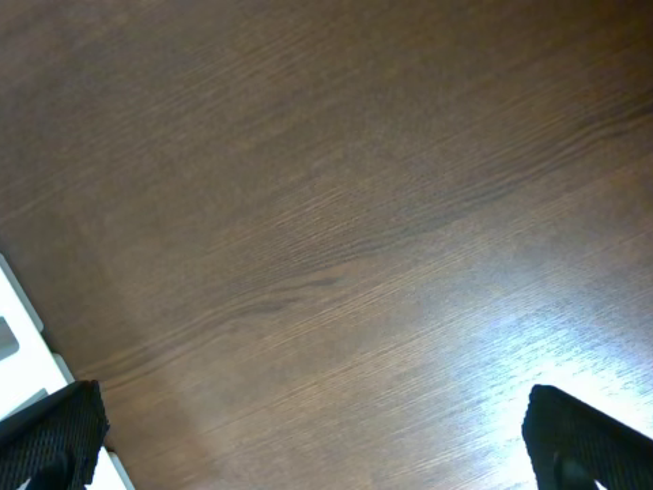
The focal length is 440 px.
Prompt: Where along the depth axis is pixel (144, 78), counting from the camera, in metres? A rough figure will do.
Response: Depth: 0.37 m.

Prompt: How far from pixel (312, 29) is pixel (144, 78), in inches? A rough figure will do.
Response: Somewhere around 6 in.

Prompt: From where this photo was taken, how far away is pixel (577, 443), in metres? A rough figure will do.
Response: 0.08 m or so.

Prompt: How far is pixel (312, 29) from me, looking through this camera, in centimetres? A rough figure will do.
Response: The depth is 36 cm.

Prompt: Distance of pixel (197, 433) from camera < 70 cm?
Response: Yes.

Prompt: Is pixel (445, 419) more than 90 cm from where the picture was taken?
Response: No.

